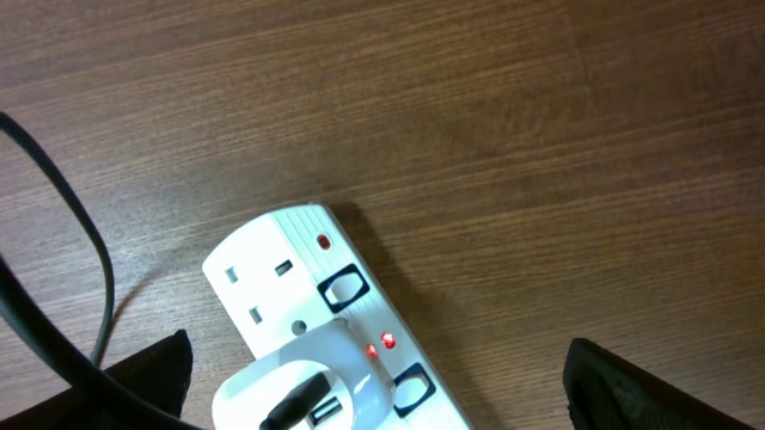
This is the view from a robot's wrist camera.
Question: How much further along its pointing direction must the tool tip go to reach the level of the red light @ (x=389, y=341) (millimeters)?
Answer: 64

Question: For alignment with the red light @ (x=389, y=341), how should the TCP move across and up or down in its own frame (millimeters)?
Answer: right: 4 and down: 54

